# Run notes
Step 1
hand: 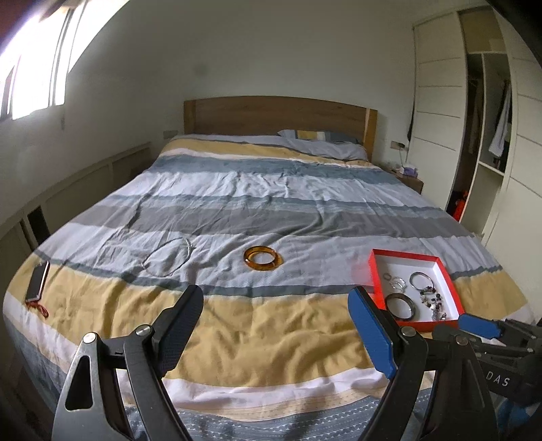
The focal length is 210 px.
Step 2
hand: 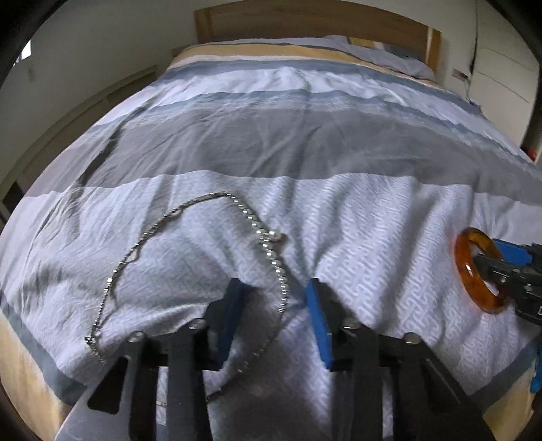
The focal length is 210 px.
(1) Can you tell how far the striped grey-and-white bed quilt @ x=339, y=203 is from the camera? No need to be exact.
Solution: about 14 centimeters
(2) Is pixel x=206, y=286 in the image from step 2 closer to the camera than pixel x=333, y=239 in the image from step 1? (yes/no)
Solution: yes
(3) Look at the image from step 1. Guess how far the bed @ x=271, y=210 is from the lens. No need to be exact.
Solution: about 67 centimeters
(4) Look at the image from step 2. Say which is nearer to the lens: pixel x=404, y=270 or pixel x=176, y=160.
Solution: pixel x=404, y=270
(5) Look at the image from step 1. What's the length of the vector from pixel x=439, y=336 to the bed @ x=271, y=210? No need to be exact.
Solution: about 59 centimeters
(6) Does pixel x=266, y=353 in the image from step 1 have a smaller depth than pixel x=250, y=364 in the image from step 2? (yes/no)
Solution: no
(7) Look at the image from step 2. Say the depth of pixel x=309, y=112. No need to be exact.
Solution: about 25 centimeters
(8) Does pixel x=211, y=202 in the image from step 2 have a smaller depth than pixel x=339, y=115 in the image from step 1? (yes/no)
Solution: yes
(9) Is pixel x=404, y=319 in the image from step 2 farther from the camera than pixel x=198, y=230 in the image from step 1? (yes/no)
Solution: no
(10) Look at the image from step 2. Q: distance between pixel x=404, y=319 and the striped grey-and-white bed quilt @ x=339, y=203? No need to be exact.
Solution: about 9 centimeters
